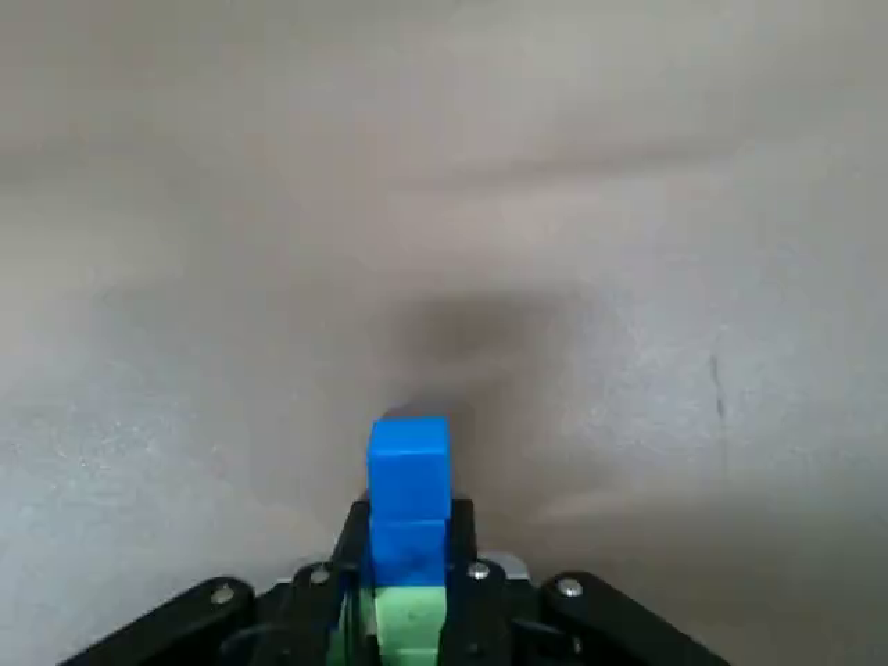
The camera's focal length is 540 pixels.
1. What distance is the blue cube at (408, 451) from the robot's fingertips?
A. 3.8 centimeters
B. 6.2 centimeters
A
